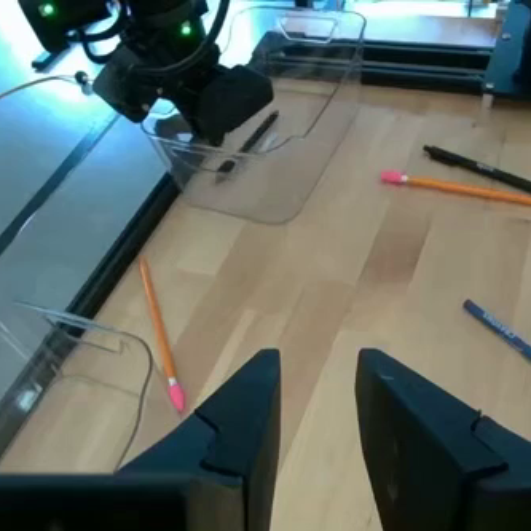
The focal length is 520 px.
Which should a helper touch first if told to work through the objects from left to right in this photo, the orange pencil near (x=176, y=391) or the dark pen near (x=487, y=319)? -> the orange pencil
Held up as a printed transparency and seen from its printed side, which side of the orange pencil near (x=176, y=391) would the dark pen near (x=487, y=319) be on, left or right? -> right
